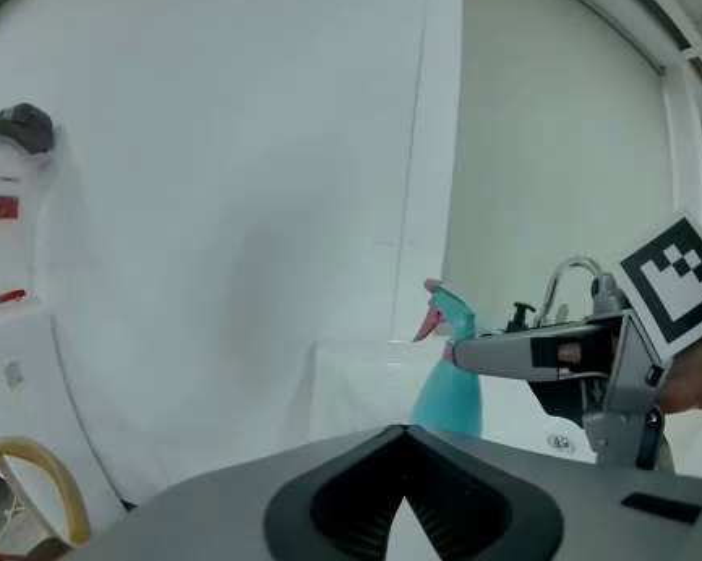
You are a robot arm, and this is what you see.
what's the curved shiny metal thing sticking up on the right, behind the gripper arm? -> It's a chrome faucet with a curved spout.
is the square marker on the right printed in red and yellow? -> No, the square marker is black and white.
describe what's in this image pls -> A teal spray bottle with a pink trigger stands by a white sink with a chrome faucet, with a second grey gripper with a black and white marker on the right and white walls behind.
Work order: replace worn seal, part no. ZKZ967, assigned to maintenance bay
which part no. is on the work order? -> ZKZ967
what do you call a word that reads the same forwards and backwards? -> A palindrome
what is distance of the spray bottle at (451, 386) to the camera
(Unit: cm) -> 19.6
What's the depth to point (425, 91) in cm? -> 44.4
